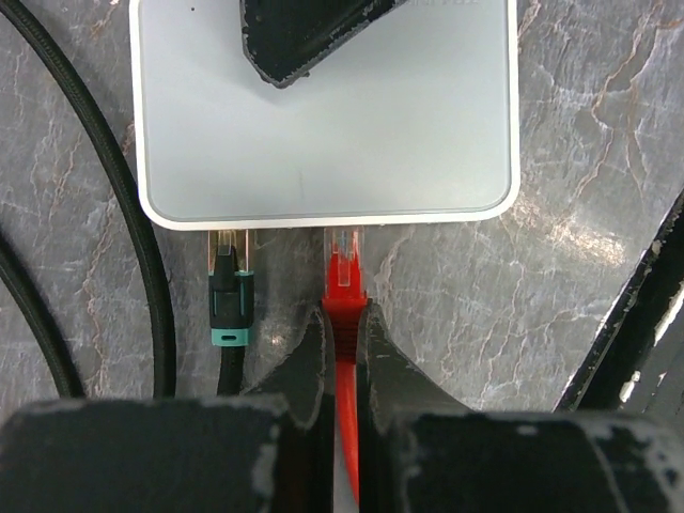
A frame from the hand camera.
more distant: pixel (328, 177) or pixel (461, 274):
pixel (461, 274)
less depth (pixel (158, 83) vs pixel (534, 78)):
pixel (158, 83)
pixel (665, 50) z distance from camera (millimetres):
142
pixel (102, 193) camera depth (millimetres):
152
